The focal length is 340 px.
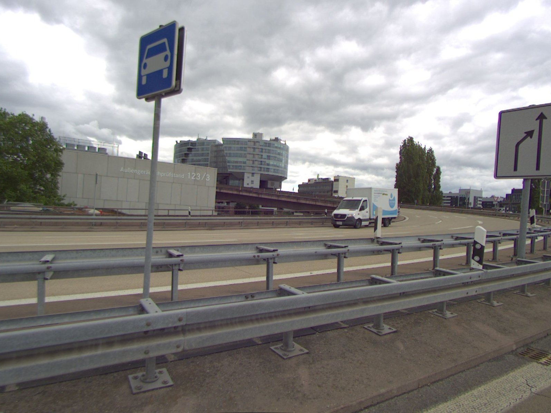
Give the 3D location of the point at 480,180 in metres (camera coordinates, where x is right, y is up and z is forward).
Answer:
(2.74, 0.33, 4.72)

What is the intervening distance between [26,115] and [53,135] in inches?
232

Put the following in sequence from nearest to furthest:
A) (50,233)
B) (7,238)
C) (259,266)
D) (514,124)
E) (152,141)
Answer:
(152,141), (259,266), (514,124), (7,238), (50,233)

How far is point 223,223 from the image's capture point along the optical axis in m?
22.3

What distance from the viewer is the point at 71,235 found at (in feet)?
40.6

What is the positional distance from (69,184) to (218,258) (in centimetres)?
6736

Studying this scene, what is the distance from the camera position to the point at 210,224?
2183cm

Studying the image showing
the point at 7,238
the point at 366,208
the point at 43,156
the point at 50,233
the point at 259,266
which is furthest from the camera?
the point at 43,156

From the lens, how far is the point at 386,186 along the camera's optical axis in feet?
89.8

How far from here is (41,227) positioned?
641 inches

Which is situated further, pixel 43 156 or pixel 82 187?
pixel 82 187

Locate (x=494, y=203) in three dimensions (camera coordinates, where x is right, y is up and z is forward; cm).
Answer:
(3022, 41, 4868)

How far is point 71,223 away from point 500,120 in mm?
19793

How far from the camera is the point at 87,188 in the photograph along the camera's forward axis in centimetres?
6214

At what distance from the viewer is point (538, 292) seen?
246 inches

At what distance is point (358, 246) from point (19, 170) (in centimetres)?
4890

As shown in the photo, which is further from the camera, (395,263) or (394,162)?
(394,162)

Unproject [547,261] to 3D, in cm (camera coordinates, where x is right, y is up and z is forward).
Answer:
(464, -91, 607)

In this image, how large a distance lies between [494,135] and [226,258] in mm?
7637

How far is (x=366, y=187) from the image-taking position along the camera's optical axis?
2640 centimetres

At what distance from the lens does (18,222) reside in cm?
1704

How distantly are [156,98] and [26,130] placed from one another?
159 ft

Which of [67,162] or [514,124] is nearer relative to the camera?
[514,124]
